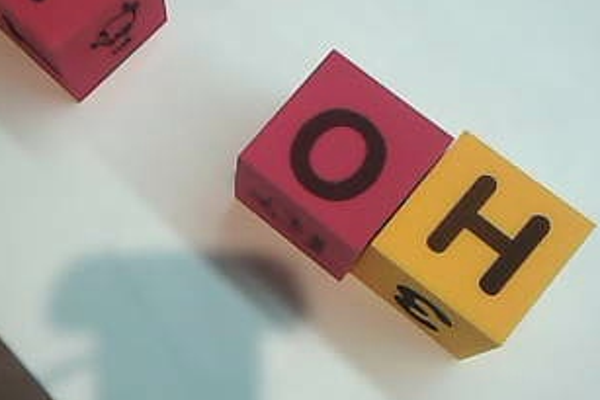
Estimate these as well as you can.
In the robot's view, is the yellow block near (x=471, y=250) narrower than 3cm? No
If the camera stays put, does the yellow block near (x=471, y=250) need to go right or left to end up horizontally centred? Left
